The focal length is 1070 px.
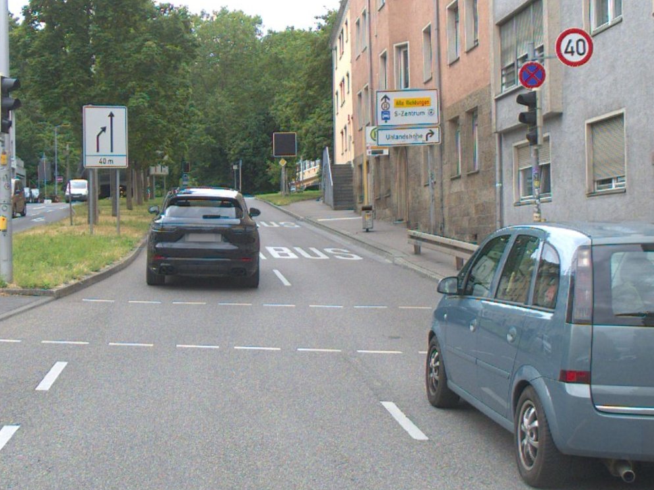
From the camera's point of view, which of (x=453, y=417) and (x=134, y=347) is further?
(x=134, y=347)

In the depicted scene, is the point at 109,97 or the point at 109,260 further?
the point at 109,97

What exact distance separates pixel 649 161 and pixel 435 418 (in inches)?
390

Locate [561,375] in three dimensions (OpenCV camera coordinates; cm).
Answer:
(137, 73, 646)

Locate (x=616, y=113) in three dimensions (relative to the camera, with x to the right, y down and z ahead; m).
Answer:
(4.88, -2.13, 18.63)

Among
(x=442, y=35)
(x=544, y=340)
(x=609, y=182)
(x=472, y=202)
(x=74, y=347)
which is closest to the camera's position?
(x=544, y=340)

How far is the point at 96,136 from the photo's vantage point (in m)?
28.5

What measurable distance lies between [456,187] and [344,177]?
27.5 m

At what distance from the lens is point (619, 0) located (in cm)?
1894

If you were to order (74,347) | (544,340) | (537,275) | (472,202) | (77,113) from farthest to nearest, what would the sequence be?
(77,113)
(472,202)
(74,347)
(537,275)
(544,340)

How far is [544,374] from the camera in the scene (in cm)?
665

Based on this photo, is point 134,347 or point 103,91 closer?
point 134,347

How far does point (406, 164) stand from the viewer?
37523 mm

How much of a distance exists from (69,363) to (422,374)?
3544 millimetres

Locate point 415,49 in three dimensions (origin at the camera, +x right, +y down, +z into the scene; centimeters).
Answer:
(282, -603, 3467)

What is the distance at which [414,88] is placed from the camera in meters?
34.8

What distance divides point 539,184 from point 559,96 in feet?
8.14

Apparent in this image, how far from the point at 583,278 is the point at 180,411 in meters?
3.49

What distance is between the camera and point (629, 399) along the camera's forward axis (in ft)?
19.4

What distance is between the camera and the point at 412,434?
8080 mm

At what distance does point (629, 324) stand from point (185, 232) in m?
11.8

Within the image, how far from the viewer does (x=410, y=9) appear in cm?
3494

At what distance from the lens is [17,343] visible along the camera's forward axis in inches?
457
